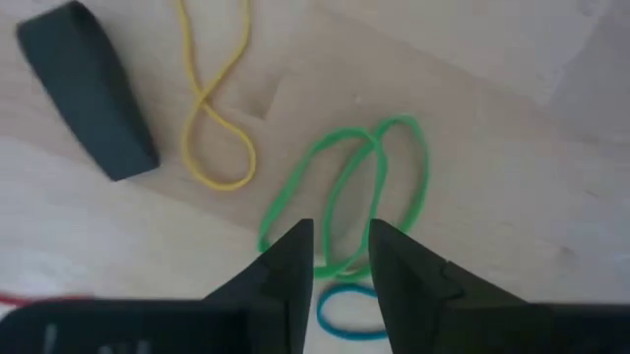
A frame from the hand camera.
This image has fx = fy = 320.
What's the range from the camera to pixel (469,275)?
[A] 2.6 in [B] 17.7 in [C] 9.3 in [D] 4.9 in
A
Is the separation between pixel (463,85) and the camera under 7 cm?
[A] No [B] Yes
A
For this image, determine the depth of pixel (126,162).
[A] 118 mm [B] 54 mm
A
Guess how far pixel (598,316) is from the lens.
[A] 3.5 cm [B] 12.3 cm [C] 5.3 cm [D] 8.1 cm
A
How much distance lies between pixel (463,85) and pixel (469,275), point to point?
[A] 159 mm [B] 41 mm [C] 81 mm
C
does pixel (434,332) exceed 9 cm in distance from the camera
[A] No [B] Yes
A
